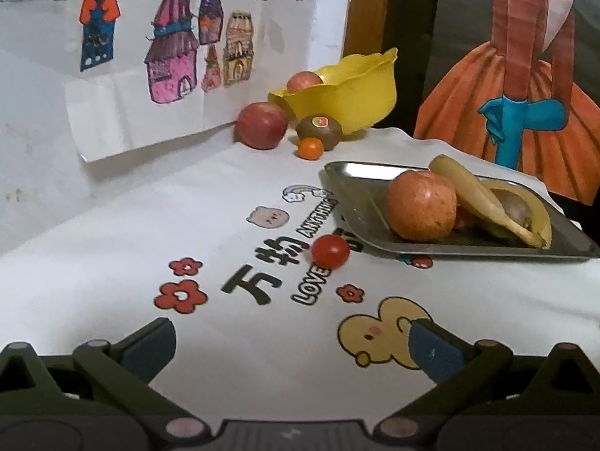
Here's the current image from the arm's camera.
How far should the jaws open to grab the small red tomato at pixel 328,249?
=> About 2.7 cm, judging by the image.
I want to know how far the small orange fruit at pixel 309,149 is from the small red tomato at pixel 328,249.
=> Around 24.5 cm.
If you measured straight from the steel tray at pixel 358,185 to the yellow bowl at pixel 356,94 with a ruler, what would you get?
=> Somewhere around 17.4 cm.
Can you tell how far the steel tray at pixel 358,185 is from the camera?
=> Around 40.7 cm.
